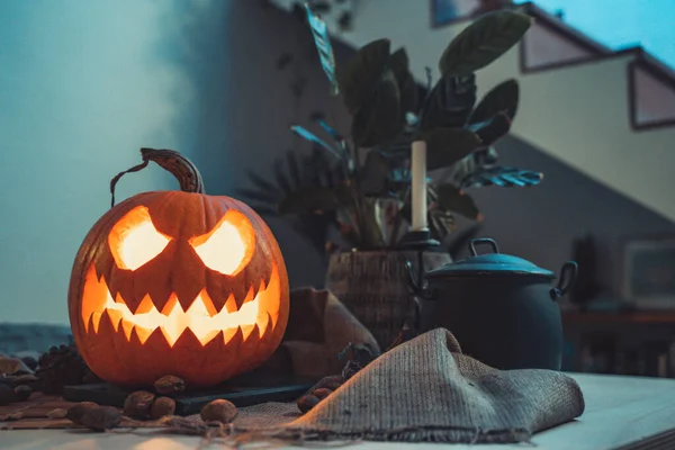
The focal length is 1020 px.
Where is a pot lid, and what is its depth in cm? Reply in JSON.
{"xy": [489, 264], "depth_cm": 138.6}
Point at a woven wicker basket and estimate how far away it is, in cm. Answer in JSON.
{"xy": [378, 287], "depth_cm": 172.7}
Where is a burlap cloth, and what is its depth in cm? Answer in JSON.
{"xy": [426, 399], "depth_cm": 116.2}
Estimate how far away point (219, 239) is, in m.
1.382
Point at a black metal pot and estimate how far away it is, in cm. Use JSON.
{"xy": [496, 308], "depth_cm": 137.3}
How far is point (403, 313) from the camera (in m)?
1.715
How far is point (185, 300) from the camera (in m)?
1.310
